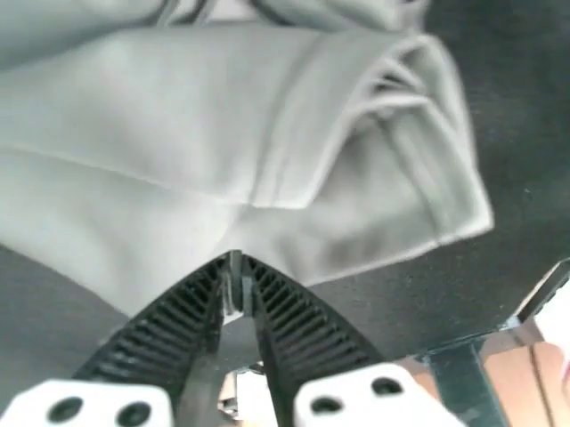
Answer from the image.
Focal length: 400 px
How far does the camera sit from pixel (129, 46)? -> 12.7 cm, roughly.
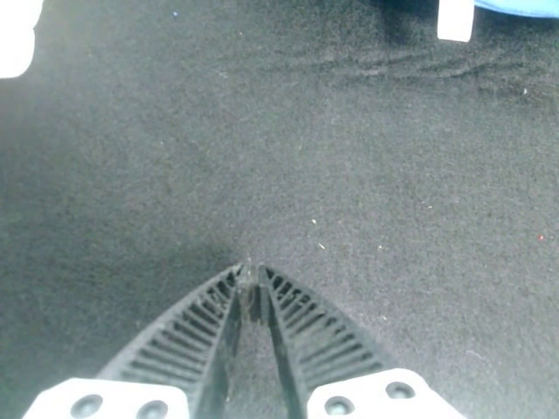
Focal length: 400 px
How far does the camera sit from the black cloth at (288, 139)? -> 16.5 cm, roughly.
